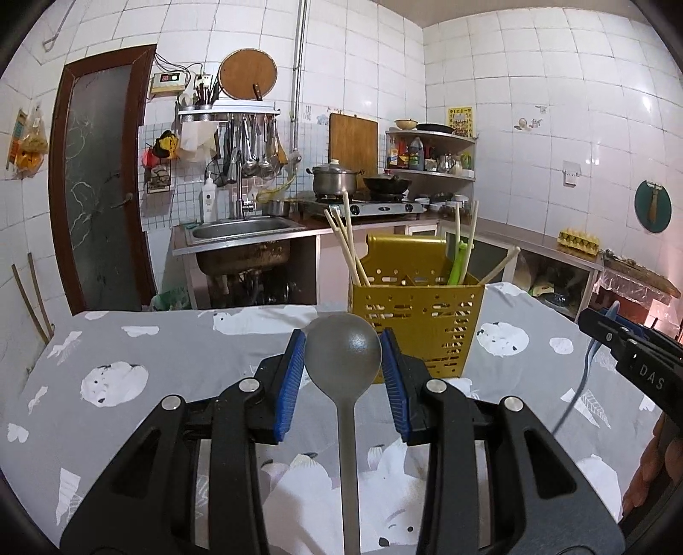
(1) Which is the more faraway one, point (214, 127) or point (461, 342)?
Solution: point (214, 127)
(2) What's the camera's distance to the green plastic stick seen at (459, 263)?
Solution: ~317 mm
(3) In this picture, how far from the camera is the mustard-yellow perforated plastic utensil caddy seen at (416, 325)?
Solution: ~275 mm
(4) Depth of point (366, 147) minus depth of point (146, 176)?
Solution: ~738 mm
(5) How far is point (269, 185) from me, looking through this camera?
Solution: ~1473 mm
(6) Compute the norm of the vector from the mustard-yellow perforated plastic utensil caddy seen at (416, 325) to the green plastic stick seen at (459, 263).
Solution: ~107 mm
